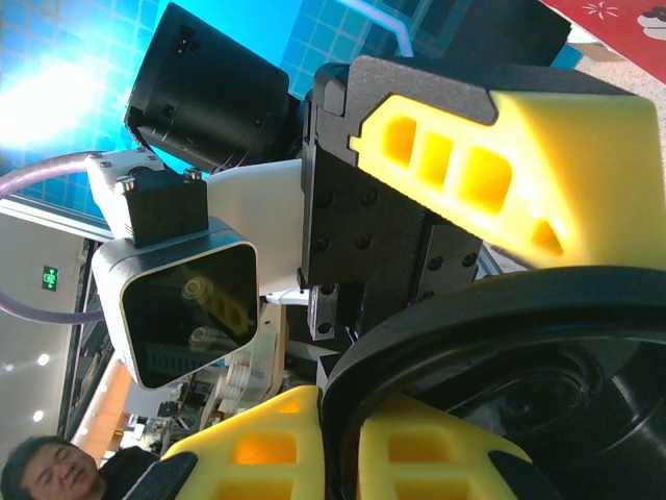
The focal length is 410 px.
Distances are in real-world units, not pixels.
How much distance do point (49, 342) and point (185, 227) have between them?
4816mm

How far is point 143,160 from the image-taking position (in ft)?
0.41

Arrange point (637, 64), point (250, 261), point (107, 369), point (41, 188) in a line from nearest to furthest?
point (250, 261), point (637, 64), point (41, 188), point (107, 369)

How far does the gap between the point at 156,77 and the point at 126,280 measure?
0.325 feet

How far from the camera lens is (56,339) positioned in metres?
3.96

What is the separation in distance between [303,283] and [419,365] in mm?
95

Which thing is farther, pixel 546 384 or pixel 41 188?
pixel 41 188

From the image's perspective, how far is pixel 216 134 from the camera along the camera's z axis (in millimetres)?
178

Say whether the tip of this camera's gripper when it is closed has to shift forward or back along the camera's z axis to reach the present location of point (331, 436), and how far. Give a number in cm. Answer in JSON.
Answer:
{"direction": "back", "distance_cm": 1.8}

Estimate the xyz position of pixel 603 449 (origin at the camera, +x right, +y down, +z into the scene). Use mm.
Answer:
(65, 47, 97)

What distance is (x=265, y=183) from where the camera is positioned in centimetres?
13.7

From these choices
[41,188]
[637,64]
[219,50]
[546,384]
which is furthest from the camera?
[41,188]

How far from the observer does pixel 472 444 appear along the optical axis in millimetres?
63

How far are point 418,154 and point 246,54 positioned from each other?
0.410 ft

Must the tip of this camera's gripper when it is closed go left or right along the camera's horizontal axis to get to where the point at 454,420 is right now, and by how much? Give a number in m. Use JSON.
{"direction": "right", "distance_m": 0.020}

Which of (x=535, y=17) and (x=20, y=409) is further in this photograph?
(x=20, y=409)

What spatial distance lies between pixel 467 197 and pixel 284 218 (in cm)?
7.9

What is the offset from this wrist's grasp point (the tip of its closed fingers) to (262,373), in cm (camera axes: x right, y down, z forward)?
(-28.5, 43.7, 151.8)

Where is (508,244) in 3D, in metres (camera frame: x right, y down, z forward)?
(0.031, -0.002, 0.072)

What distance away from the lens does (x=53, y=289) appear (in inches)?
154.31

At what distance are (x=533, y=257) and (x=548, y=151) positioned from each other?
0.02 metres

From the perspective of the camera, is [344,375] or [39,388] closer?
[344,375]

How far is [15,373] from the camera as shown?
4052 mm

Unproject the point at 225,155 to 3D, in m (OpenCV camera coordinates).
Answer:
(-0.050, -0.045, 0.186)

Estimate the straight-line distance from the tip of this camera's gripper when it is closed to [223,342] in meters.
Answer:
0.05

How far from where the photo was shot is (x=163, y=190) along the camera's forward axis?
0.11 meters

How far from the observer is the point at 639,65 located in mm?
308
